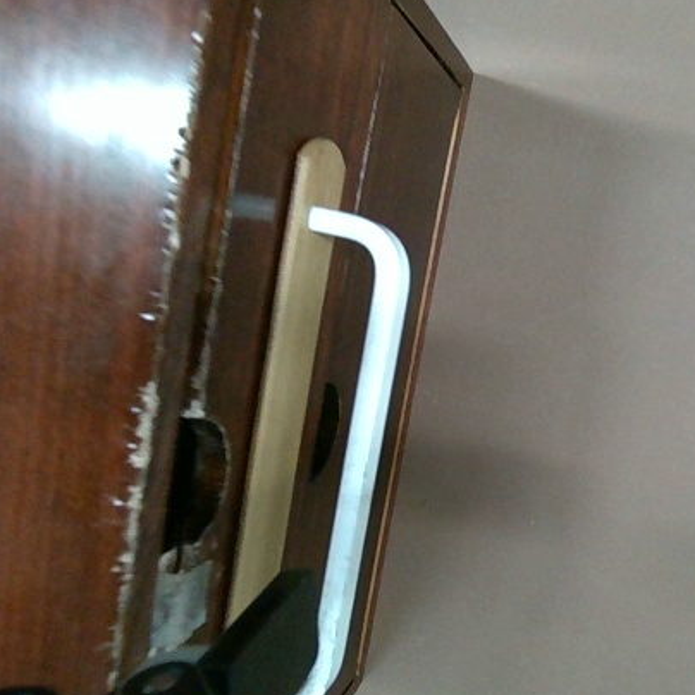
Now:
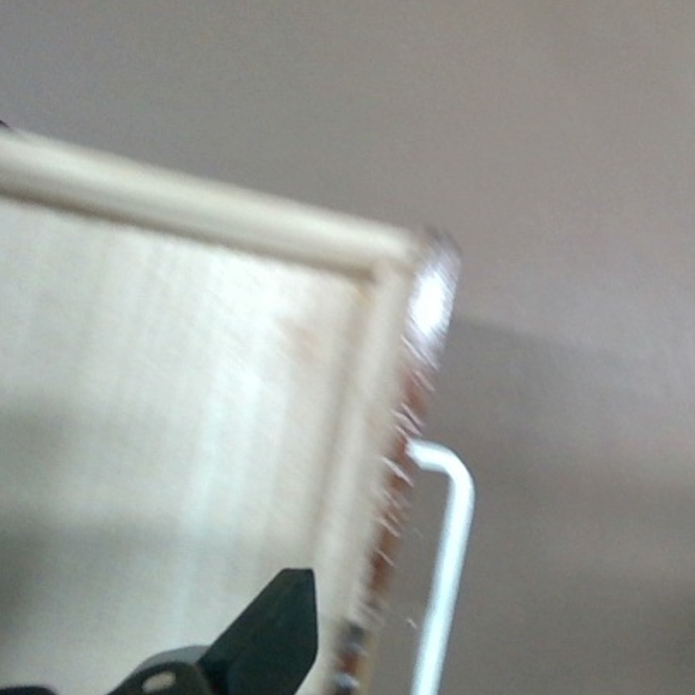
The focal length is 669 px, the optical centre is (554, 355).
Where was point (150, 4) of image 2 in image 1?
out of view
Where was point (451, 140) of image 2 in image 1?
out of view
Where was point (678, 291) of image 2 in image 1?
out of view
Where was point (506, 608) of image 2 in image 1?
out of view
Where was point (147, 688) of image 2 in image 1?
on the gripper
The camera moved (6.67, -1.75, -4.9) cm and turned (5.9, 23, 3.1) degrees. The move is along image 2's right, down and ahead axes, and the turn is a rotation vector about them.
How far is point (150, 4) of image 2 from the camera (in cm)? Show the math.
Match in image 1: out of view, so can't triangulate
Depth ≈ 37.2 cm
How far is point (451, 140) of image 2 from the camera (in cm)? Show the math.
Match in image 1: out of view, so can't triangulate
Depth ≈ 41.8 cm
